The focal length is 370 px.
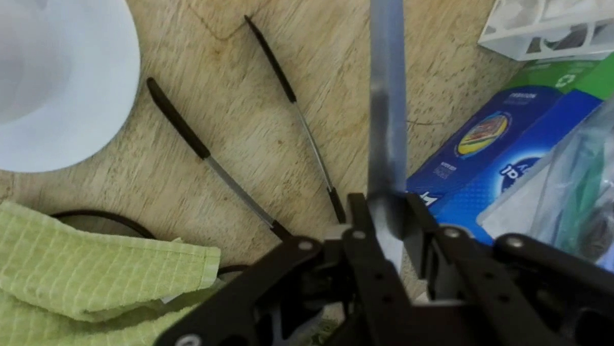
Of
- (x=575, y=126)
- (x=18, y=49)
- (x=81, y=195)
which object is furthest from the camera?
(x=81, y=195)

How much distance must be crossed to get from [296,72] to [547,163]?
0.186 m

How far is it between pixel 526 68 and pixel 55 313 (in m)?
0.411

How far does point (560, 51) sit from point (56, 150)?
1.204ft

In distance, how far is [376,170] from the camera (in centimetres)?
16.7

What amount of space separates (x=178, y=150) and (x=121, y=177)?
5.1 cm

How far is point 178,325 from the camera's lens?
0.088 metres

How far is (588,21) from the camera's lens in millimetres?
197

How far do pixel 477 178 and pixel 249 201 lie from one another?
17.6cm

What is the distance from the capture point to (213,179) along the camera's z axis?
0.309 metres

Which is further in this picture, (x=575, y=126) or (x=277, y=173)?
(x=277, y=173)

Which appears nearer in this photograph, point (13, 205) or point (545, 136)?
point (545, 136)

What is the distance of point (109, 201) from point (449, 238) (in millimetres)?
279

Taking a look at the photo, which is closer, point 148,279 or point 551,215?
point 551,215

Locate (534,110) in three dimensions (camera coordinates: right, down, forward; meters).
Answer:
(0.150, -0.041, 0.244)

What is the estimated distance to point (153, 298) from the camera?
0.939 ft

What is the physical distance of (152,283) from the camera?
0.935 ft

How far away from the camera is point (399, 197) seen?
0.166m

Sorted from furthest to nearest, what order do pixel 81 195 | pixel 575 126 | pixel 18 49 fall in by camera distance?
pixel 81 195 → pixel 18 49 → pixel 575 126

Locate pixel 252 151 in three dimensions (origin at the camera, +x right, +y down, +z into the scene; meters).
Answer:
(-0.044, -0.018, 0.306)

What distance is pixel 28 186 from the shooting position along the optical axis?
0.303m

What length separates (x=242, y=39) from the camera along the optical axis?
0.286 m

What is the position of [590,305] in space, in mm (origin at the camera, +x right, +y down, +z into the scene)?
(74, 35, 96)
